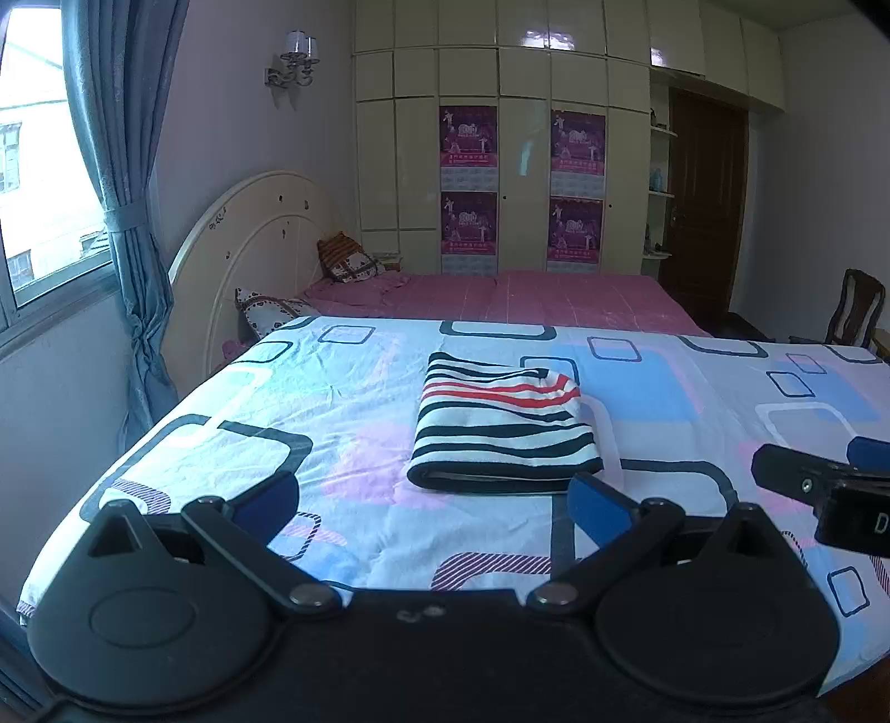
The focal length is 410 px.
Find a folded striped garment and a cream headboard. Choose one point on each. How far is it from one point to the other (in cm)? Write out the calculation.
Folded striped garment: at (504, 431), depth ≈ 48.1 cm
Cream headboard: at (251, 251), depth ≈ 142.3 cm
Offset in the image plane ≈ 95.8 cm
Depth offset = 142.3 - 48.1 = 94.2 cm
Straight-line distance = √(offset in the image plane² + depth offset²) = √(95.8² + 94.2²) = 134.4 cm
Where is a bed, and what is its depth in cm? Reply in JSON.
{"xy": [233, 445], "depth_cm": 50.4}
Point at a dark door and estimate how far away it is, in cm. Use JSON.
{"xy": [703, 211], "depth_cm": 276.9}
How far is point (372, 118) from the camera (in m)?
2.389
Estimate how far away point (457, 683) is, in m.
0.043
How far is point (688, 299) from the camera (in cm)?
313.5
